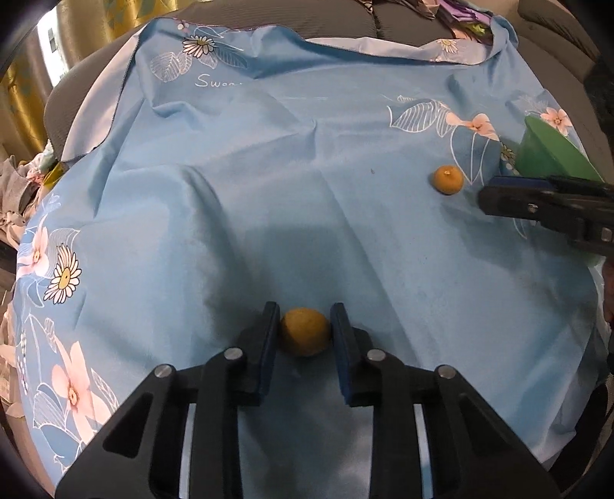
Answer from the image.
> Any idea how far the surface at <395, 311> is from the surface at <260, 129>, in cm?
16.7 cm
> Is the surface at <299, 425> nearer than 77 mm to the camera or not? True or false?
false
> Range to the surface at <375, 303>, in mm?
133 mm
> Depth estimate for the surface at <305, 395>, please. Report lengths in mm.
106 mm
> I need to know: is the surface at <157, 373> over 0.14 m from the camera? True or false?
false
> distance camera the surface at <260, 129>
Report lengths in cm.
17.1 cm
